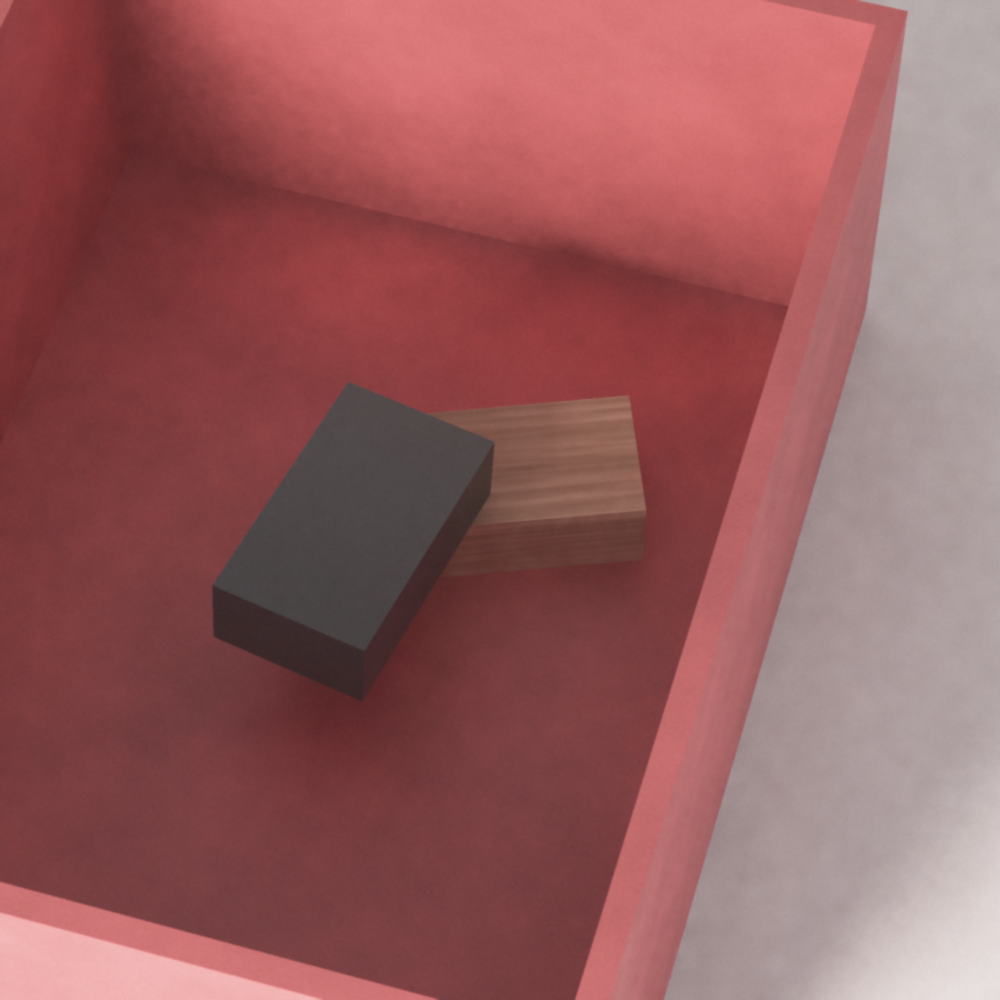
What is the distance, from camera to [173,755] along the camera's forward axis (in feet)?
3.971

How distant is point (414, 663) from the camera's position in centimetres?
123.0

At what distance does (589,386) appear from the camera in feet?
4.246

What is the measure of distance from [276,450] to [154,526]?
54 mm

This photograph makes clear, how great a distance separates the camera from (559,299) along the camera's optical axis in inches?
51.80

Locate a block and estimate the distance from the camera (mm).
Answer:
(353, 540), 1177 mm

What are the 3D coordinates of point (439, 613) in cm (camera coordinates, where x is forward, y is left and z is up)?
(124.1, 2.2, -4.0)

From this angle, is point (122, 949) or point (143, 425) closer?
point (122, 949)

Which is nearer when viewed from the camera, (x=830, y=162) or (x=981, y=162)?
(x=830, y=162)

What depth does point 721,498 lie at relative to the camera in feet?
4.156

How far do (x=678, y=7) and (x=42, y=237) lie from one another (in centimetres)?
25.2

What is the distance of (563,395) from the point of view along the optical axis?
1.292m

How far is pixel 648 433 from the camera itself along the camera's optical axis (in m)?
1.282

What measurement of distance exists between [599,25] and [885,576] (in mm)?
222

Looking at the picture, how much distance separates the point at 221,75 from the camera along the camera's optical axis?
129.7cm

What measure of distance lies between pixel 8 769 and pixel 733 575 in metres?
0.295

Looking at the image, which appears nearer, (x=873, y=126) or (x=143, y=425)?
(x=873, y=126)

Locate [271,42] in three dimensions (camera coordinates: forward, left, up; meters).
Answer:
(1.272, 0.083, 0.167)
